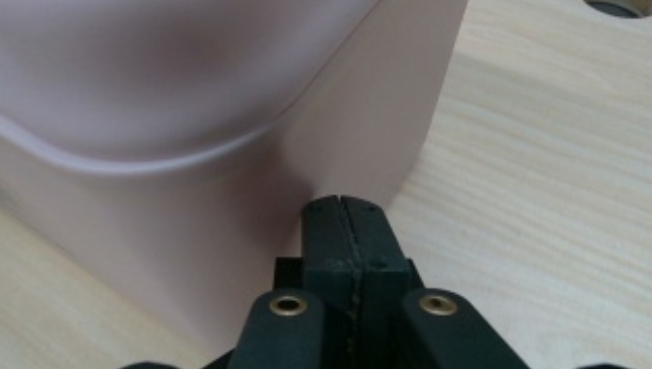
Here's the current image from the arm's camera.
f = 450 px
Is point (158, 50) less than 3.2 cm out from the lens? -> No.
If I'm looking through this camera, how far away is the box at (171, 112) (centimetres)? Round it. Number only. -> 7
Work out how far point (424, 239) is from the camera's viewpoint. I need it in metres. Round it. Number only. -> 0.20
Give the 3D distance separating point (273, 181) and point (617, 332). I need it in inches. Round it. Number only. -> 6
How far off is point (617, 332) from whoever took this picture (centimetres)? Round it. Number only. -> 18
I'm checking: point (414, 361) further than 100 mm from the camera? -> No.
